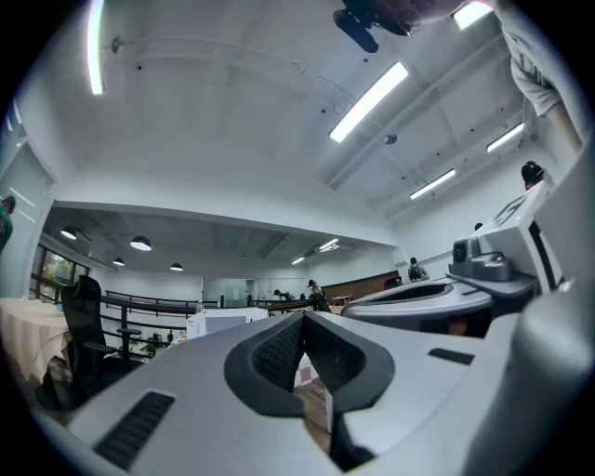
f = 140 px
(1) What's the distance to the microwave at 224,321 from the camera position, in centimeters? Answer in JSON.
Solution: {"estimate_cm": 82}
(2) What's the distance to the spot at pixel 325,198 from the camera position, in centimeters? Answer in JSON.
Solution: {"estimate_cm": 295}
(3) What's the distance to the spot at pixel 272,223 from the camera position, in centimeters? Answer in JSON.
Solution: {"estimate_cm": 210}
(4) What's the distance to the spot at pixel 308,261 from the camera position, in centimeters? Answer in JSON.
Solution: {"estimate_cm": 632}
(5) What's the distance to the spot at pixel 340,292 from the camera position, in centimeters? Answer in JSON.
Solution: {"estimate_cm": 587}
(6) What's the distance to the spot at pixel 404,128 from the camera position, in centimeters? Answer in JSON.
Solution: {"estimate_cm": 180}
